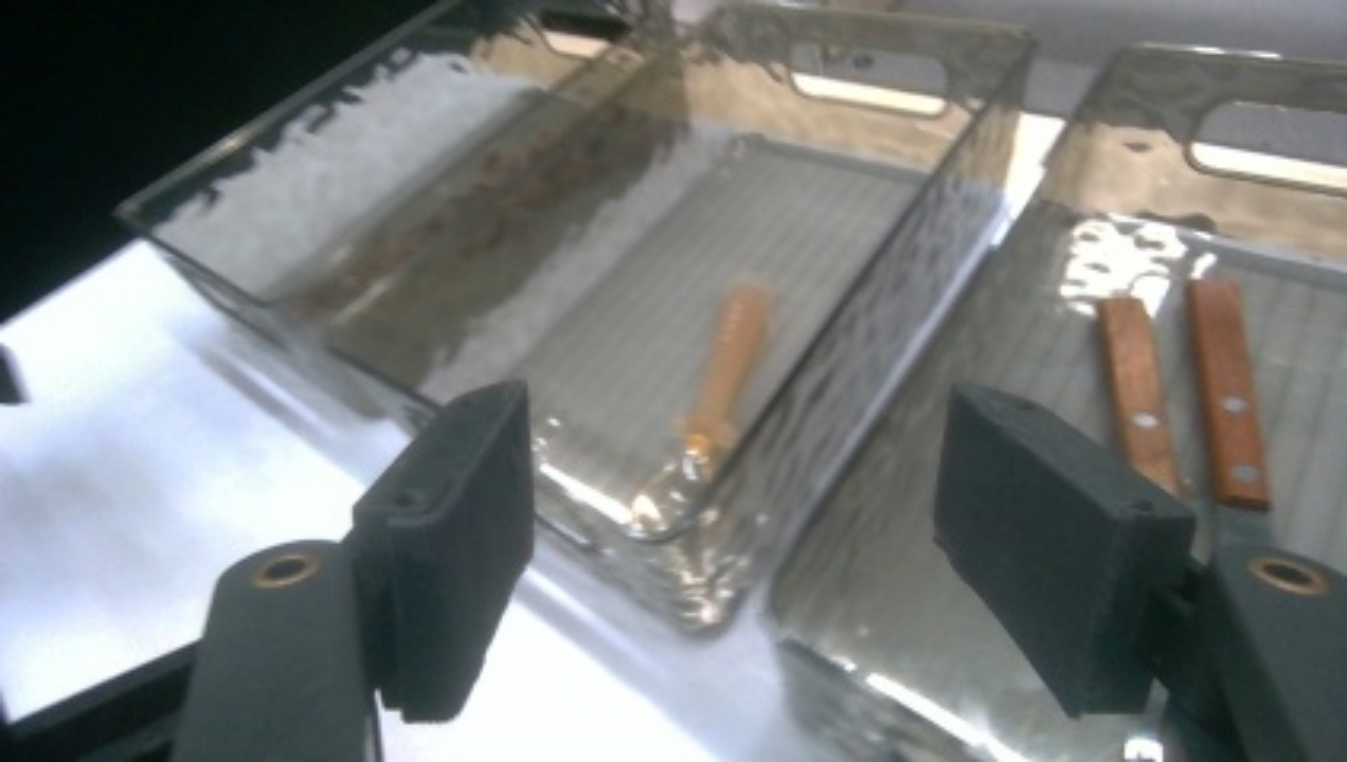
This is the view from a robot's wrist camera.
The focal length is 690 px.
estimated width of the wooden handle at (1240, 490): 16 mm.
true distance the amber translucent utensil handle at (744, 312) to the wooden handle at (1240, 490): 175 mm.
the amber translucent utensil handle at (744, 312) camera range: 285 mm.
